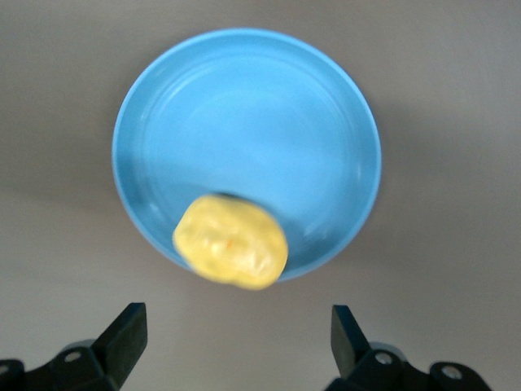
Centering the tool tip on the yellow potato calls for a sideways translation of 1.2 centimeters to the left.
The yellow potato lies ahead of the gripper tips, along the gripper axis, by 7.6 centimeters.
